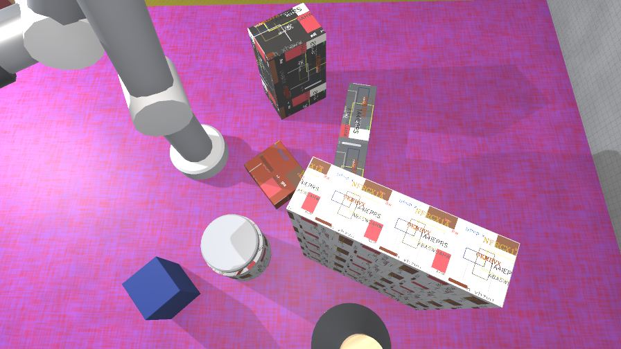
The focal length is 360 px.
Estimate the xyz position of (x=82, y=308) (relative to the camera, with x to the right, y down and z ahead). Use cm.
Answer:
(-34.4, 20.3, 54.0)

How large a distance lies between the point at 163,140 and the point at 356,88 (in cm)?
35.5

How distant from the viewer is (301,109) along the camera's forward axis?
0.65 metres

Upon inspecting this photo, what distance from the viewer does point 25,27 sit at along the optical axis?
338 mm

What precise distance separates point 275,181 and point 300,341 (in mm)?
240

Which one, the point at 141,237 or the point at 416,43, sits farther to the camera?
the point at 416,43

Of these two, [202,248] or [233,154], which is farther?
[233,154]

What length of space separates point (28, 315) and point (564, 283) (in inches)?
31.58

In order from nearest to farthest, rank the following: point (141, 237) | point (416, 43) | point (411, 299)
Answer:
point (411, 299)
point (141, 237)
point (416, 43)

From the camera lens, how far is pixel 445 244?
284 millimetres

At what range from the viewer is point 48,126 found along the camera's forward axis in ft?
2.16

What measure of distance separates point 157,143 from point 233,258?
0.30m

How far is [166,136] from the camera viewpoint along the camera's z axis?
0.50 m

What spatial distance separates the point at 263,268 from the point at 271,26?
351 millimetres

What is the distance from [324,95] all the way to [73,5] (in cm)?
40.3

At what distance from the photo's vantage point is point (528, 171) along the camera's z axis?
0.59 m

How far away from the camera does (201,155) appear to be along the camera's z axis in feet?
1.87

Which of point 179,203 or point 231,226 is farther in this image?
point 179,203

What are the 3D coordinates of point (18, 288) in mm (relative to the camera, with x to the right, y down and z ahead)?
(-453, 177, 555)

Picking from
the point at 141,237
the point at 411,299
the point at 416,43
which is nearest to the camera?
the point at 411,299

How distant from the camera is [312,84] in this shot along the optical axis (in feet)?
1.97

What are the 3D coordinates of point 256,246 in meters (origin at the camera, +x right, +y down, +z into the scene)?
(-0.069, 0.093, 0.458)

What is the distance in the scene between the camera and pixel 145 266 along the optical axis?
477 mm
